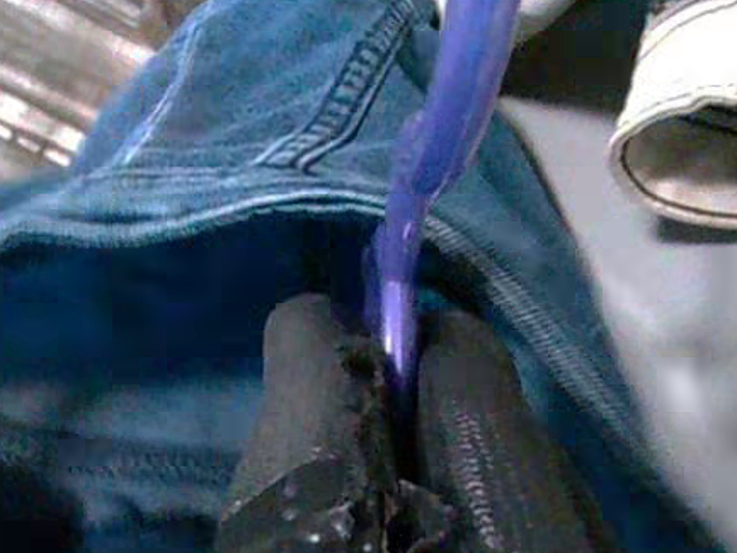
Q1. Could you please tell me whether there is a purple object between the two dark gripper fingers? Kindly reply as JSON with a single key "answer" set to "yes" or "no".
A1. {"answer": "yes"}

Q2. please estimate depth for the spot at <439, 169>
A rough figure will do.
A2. 7 cm

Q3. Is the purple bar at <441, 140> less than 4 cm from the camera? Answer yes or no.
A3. no

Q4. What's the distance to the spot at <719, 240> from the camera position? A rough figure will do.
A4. 17 cm

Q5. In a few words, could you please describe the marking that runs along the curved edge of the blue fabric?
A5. Pale lines of stitching

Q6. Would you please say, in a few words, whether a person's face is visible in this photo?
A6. No, no face is visible.

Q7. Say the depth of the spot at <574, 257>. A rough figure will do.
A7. 21 cm

